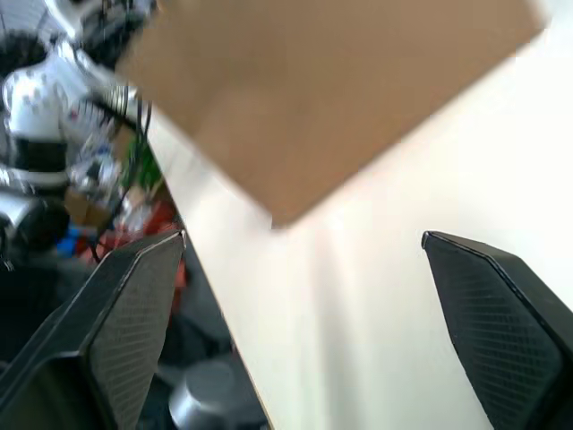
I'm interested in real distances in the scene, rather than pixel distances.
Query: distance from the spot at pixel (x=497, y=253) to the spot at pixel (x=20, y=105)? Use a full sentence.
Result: A straight line from the spot at pixel (x=497, y=253) to the spot at pixel (x=20, y=105) would be 0.429 meters long.
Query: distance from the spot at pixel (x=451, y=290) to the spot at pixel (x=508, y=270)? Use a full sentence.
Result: A straight line from the spot at pixel (x=451, y=290) to the spot at pixel (x=508, y=270) would be 0.020 meters long.
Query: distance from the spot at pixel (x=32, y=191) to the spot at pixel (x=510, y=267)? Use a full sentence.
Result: A straight line from the spot at pixel (x=32, y=191) to the spot at pixel (x=510, y=267) would be 0.465 meters long.
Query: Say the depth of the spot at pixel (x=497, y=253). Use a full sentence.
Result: The image puts the spot at pixel (x=497, y=253) at a depth of 0.072 meters.
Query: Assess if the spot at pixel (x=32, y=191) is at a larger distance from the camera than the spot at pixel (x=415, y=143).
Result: Yes
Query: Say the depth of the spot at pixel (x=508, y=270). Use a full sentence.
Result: The camera sees the spot at pixel (x=508, y=270) at a depth of 0.067 meters.
